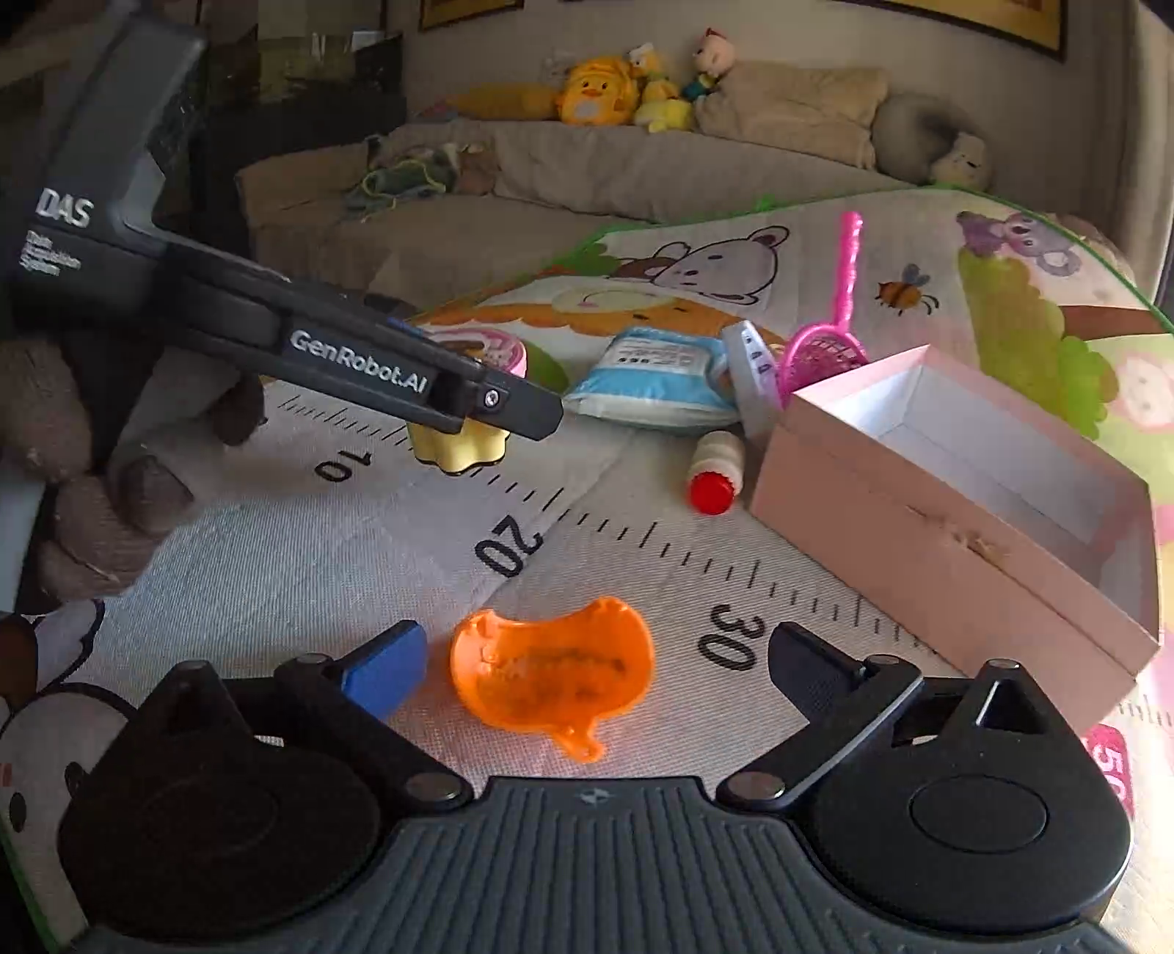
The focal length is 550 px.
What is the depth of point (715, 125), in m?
1.119
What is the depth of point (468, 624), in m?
0.158
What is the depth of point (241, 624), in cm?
17.7
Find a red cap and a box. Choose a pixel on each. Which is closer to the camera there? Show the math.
Red cap: pixel (711, 494), depth ~ 25.4 cm
Box: pixel (943, 494), depth ~ 18.2 cm
Depths: 18.2 < 25.4
Closer to the camera: box
